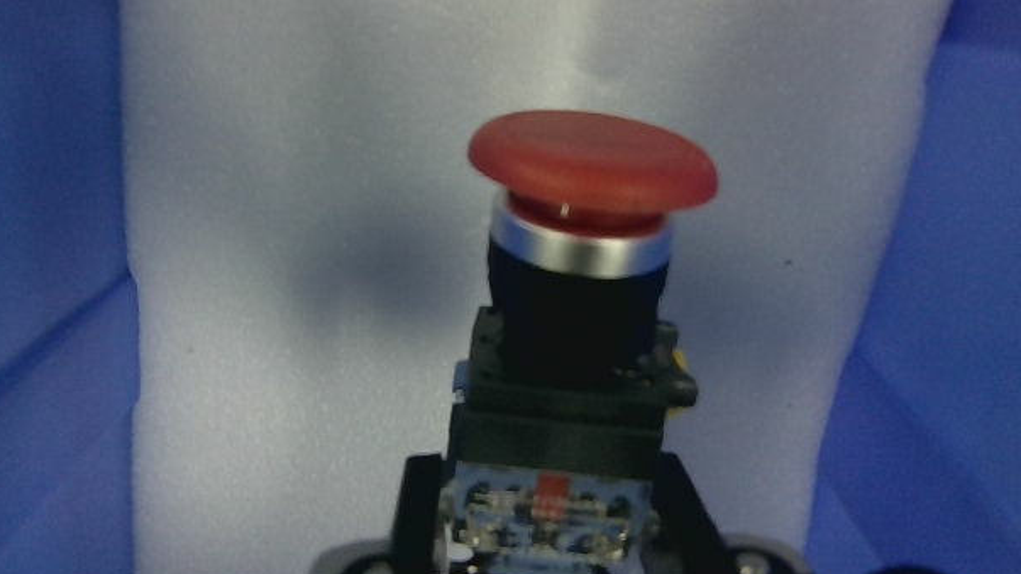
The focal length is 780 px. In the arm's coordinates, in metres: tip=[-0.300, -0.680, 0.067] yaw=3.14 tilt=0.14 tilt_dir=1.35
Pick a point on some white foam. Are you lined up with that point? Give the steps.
White foam: at (325, 65)
Where the gripper would land: (542, 505)
Error right in the image ≈ -0.047 m
Error up in the image ≈ 0.087 m
Image right, in the arm's axes = (cos(yaw), sin(yaw)) = (cos(3.14), sin(3.14)) = (-1.000, 0.002)
Image up, in the arm's axes = (-sin(yaw), cos(yaw)) = (-0.002, -1.000)
Move = error right * image right + error up * image up = -0.047 * (-1.000, 0.002) + 0.087 * (-0.002, -1.000) = (0.047, -0.087) m
New position = tip + move = (-0.300, -0.680) + (0.047, -0.087) = (-0.253, -0.767) m
Length of the move = sqrt(0.047^2 + (-0.087)^2) = 0.099 m
Lined up (within 0.02 m)? 0.099 >= 0.02, so no
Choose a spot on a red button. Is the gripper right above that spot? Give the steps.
Red button: at (591, 166)
Where the gripper would land: (542, 505)
Error right in the image ≈ 0.008 m
Error up in the image ≈ 0.072 m
Image right, in the arm's axes = (cos(yaw), sin(yaw)) = (cos(3.14), sin(3.14)) = (-1.000, 0.002)
Image up, in the arm's axes = (-sin(yaw), cos(yaw)) = (-0.002, -1.000)
Move = error right * image right + error up * image up = 0.008 * (-1.000, 0.002) + 0.072 * (-0.002, -1.000) = (-0.008, -0.072) m
New position = tip + move = (-0.300, -0.680) + (-0.008, -0.072) = (-0.308, -0.752) m
Length of the move = sqrt((-0.008)^2 + (-0.072)^2) = 0.072 m
Lined up (within 0.02 m)? 0.072 >= 0.02, so no
